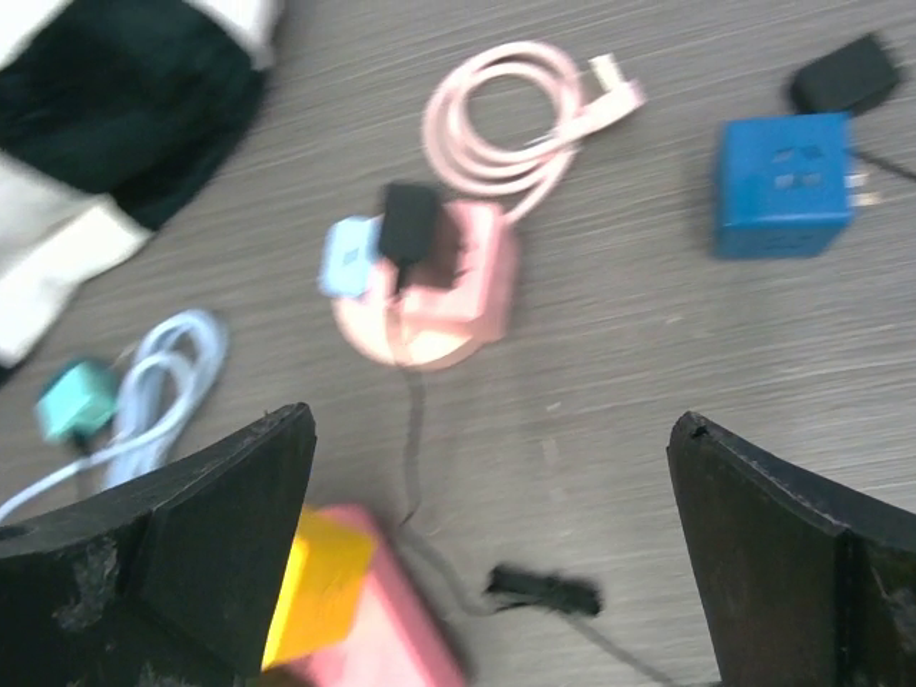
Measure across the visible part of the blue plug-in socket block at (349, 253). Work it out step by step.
Real span ≈ 4.5 cm
Edge pixels: (342, 296), (357, 216)
Apparent span = √((357 − 342)² + (296 − 216)²) = 81 px
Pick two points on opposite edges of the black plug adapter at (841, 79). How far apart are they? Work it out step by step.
Real span ≈ 3.9 cm
Edge pixels: (829, 53), (859, 115)
Apparent span = √((859 − 829)² + (115 − 53)²) = 69 px
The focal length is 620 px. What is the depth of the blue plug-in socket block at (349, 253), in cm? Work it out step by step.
Distance = focal length × real span ÷ apparent span = 620 × 4.5 ÷ 81 = 34.4 cm
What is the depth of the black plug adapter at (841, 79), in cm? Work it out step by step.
Distance = focal length × real span ÷ apparent span = 620 × 3.9 ÷ 69 = 35.0 cm
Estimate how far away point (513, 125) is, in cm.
40.5
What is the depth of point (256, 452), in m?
0.117
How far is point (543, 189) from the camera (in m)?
0.381
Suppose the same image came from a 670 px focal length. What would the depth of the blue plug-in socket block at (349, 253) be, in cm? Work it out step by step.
Distance = focal length × real span ÷ apparent span = 670 × 4.5 ÷ 81 = 37.2 cm
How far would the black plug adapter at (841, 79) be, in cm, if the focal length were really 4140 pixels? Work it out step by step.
Distance = focal length × real span ÷ apparent span = 4140 × 3.9 ÷ 69 = 234.0 cm
